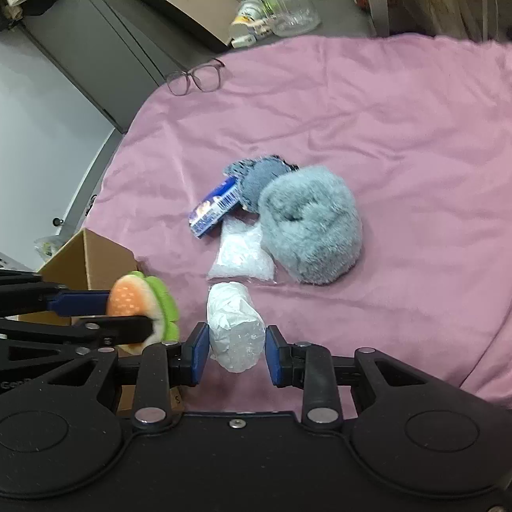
> After swapping the fluffy grey plush located at (308, 216) with the blue tissue pack, is the blue tissue pack on the left or right side of the fluffy grey plush located at (308, 216), as seen by the camera?
Right
> From the camera's view, is the claim 'the blue tissue pack is not left of the fluffy grey plush located at (308, 216)' mistaken?
Yes
